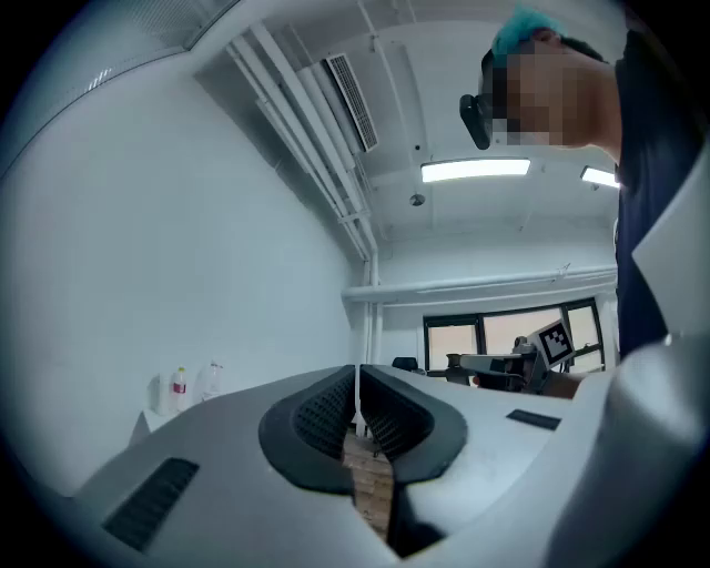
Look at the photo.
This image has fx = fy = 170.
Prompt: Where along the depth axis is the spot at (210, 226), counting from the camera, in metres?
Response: 0.799 metres

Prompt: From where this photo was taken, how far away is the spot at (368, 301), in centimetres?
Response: 245.2 centimetres

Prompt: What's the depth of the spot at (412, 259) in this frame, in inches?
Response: 101.8 inches

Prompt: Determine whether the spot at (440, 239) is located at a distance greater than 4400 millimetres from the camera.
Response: no

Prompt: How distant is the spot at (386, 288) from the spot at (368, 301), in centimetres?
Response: 37.8 centimetres

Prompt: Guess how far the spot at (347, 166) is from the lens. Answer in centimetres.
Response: 144.8 centimetres

